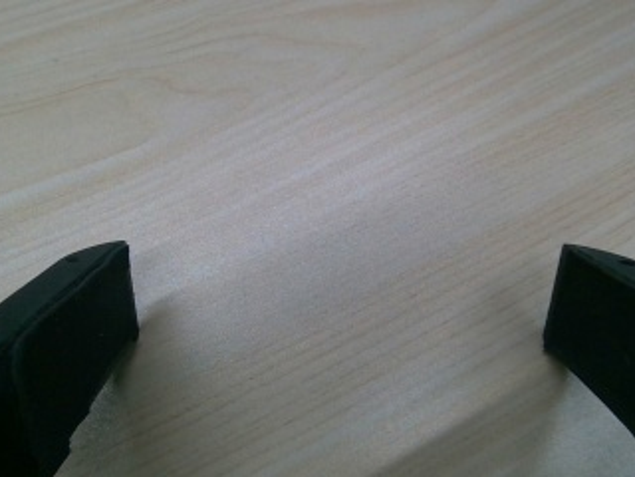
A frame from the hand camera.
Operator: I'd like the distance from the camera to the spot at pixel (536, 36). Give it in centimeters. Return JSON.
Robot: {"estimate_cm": 14.5}
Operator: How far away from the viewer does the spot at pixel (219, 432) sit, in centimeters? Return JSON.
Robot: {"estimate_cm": 9.2}
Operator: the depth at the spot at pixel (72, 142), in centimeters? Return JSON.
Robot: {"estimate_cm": 12.2}
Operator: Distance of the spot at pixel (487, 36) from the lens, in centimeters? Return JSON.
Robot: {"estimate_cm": 14.5}
